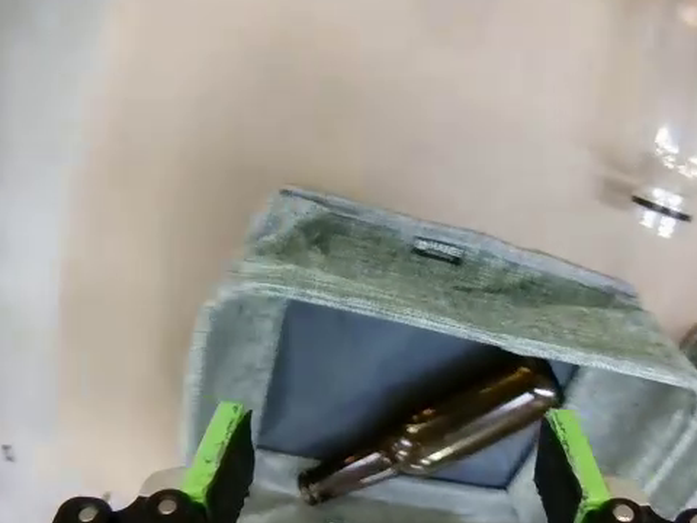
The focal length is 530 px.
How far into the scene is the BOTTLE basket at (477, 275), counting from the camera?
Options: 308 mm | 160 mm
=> 308 mm
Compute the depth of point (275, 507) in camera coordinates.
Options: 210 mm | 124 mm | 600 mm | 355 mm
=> 355 mm
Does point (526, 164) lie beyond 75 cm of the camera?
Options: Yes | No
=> No
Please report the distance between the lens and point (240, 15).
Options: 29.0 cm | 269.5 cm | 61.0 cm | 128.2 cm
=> 29.0 cm
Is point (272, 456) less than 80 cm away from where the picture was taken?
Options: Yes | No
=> Yes
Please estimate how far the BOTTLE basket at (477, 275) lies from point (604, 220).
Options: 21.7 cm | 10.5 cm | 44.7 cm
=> 10.5 cm
